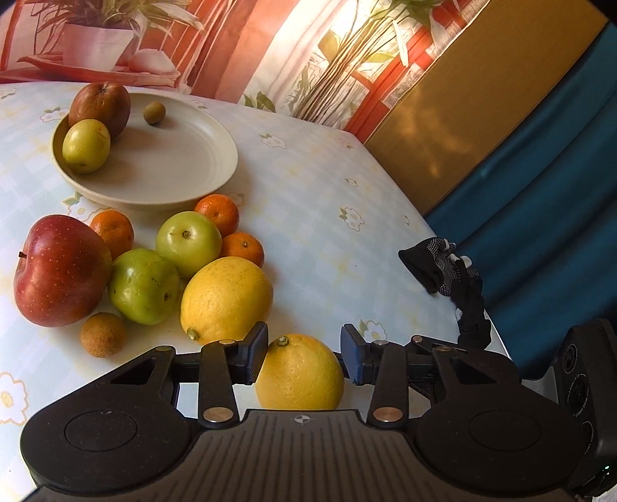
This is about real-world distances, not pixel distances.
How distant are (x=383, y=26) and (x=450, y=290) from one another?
548mm

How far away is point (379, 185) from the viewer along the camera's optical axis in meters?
0.499

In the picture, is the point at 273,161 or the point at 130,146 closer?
the point at 130,146

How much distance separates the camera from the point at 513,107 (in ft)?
1.851

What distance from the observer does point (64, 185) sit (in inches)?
7.07

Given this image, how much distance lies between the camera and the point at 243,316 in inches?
6.25

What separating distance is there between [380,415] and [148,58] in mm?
564

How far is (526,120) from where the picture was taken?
56.7 cm

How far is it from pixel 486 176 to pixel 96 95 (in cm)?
88.6

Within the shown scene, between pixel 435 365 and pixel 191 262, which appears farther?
pixel 191 262

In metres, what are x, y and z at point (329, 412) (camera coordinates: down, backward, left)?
(0.036, -0.062, -0.006)

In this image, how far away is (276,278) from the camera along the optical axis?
25.0 cm

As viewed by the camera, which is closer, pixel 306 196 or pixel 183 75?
pixel 306 196

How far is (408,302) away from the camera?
33.6 cm

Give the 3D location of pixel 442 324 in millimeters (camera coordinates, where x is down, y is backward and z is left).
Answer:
(84, -349, -189)

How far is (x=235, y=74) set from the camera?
0.472m

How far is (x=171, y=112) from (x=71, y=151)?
0.160 m

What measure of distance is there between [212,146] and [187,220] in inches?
5.99

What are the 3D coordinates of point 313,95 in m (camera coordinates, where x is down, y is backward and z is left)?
(-0.373, -0.576, -0.025)

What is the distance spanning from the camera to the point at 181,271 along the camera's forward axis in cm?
17.5

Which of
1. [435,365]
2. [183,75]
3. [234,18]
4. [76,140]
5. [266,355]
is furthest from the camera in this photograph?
[183,75]

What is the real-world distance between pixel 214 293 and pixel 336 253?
0.184 meters

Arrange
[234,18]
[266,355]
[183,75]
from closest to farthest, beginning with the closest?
[266,355], [234,18], [183,75]
